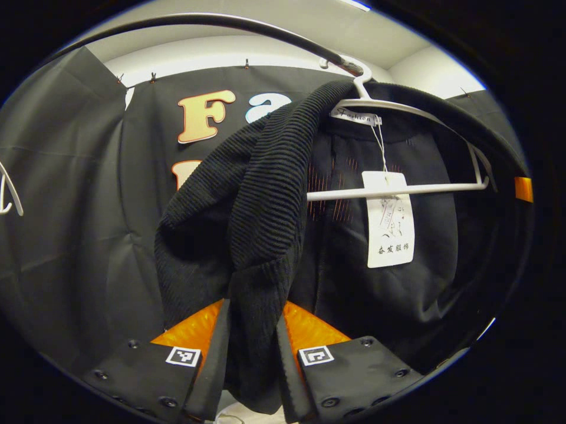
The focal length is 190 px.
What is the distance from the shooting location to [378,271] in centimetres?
15.5

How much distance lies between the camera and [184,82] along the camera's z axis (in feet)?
2.59

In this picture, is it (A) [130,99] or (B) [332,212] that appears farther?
(A) [130,99]

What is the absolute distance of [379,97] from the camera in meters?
0.15

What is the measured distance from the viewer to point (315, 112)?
0.12m

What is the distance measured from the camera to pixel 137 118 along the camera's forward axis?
734 millimetres

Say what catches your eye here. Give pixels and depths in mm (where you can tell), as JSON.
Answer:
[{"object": "white hanger", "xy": [403, 189]}, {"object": "black ribbed garment", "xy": [251, 206], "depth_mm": 122}, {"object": "black rail", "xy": [227, 23]}, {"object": "white paper tag", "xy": [390, 221], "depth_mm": 158}]

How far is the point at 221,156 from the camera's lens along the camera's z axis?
160 mm

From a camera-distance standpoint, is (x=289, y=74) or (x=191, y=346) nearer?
(x=191, y=346)

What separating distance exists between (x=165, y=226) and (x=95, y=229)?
0.74 meters

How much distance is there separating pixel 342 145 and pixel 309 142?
0.06m

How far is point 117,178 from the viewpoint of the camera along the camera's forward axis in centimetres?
66.2

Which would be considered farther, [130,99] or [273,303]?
[130,99]

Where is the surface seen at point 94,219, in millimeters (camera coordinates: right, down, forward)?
(-773, 33, 488)

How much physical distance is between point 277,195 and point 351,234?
87 mm

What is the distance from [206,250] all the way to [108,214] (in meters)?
0.81

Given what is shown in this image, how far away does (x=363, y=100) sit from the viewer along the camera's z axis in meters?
0.15

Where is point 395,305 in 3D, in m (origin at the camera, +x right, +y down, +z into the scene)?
(0.122, 0.106, 0.145)
